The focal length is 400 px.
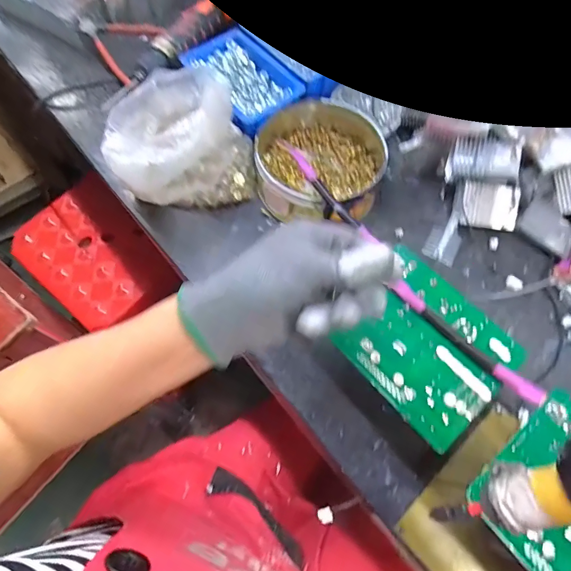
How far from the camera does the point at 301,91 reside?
1.645ft

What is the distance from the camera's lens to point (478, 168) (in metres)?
0.434

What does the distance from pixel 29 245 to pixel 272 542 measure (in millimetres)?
705

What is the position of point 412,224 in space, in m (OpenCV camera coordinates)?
(0.153, -0.074, 0.478)

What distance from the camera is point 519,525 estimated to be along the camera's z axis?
6.46 inches

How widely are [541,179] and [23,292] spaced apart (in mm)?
980

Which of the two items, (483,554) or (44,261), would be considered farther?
(44,261)

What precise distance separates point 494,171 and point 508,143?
3.8 centimetres

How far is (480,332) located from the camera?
0.354 meters

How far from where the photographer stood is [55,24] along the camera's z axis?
1.905ft

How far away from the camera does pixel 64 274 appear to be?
28.86 inches

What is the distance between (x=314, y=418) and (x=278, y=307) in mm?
179

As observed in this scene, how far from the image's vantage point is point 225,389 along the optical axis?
3.585ft

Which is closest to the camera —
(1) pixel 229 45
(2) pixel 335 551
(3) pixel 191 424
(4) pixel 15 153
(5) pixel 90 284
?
(2) pixel 335 551

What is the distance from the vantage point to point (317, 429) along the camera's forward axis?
385 millimetres

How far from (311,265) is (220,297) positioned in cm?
6.2

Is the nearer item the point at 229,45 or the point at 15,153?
the point at 229,45

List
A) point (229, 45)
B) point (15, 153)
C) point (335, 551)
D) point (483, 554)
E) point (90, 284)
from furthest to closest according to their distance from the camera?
point (15, 153) > point (90, 284) > point (229, 45) > point (335, 551) > point (483, 554)

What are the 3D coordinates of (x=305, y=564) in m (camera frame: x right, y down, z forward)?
(0.025, 0.337, 0.477)

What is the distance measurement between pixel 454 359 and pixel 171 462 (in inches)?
15.49

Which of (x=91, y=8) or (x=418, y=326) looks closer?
(x=418, y=326)

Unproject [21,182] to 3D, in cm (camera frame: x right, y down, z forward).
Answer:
(-84.4, -33.0, 126.7)

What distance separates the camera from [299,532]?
518mm
